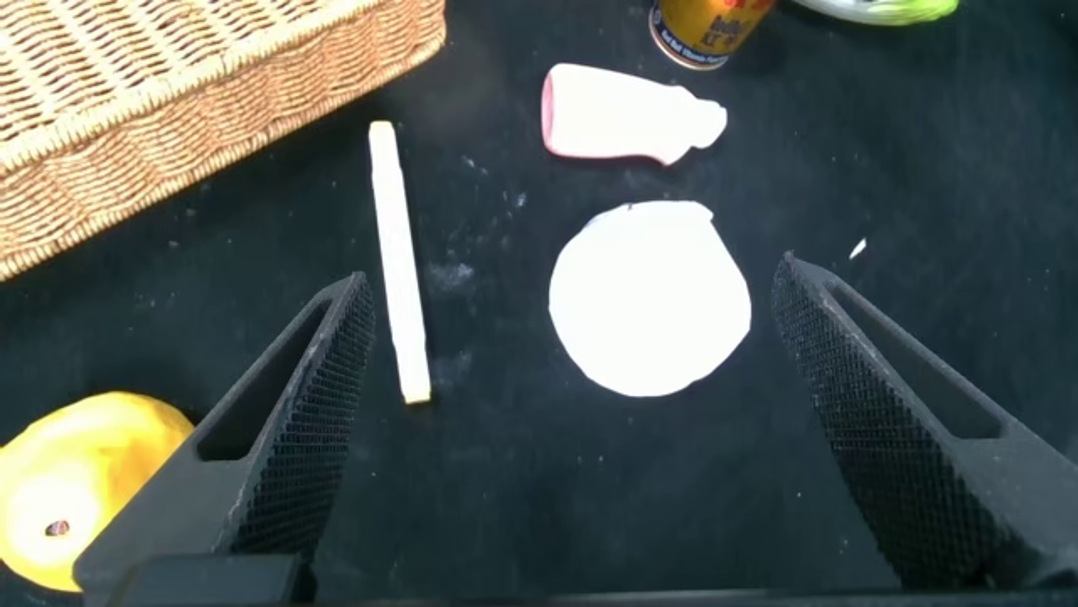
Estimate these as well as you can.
required jaw opening for the pink squeeze bottle:
5.0 cm
real distance the bumpy yellow fruit at (x=85, y=489) to the round white shallow dish at (x=651, y=297):
23.7 cm
the bumpy yellow fruit depth estimate:
16.3 cm
